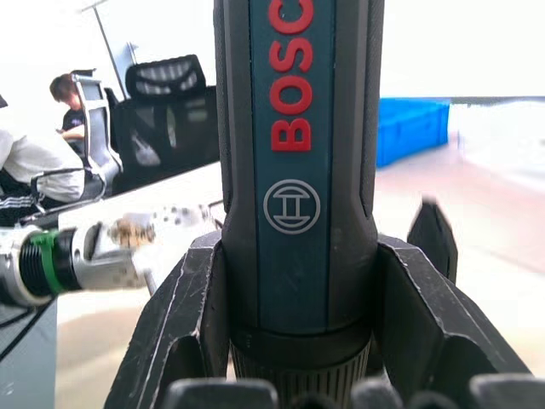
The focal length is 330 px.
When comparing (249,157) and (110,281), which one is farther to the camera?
(110,281)

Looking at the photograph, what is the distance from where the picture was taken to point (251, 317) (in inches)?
2.96

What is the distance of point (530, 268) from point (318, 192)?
32.0 cm

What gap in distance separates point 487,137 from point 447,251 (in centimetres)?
41.9

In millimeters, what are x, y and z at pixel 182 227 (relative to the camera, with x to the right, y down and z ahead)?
(-69, 20, 263)

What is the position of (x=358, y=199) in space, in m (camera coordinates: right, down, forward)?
(0.018, -0.001, 0.068)

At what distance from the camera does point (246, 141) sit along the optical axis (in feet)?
0.215

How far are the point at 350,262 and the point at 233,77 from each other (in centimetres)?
4.4

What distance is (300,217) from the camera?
6.7 cm

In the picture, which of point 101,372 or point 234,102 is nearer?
point 234,102

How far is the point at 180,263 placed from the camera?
0.238 ft

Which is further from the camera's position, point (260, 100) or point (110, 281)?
point (110, 281)

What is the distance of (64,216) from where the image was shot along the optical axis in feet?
2.091

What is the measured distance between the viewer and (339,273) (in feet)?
0.231

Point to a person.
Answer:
(60,93)

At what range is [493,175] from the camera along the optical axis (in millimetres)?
469

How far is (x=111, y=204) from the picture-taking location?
0.673m

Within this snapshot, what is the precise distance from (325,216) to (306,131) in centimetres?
1.7
